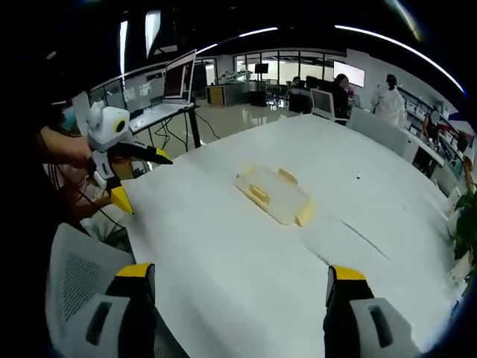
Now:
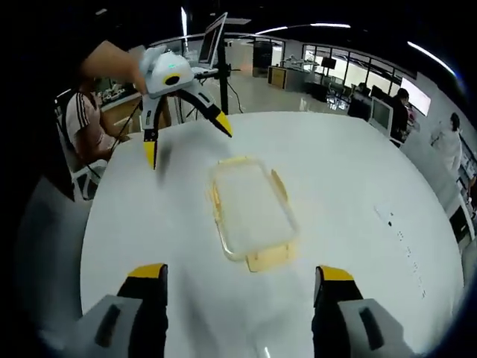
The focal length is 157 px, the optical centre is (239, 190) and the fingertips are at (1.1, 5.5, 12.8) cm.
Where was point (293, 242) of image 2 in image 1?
[311, 203]
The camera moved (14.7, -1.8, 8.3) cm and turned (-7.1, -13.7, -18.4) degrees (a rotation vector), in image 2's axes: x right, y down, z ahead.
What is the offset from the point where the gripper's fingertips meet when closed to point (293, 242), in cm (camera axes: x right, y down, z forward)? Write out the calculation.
Same point in image 1: (311, 203)
Lens distortion: too large to triangulate
Estimated depth ≈ 20.0 cm
Right of the camera ≈ 7.4 cm
Down from the camera ≈ 7.2 cm
From the fingertips = (right, down, depth) − fingertips = (7.4, 7.2, 20.0) − (1.1, 5.5, 12.8) = (6.3, 1.7, 7.2) cm
Would closing now pinch that exact spot? no
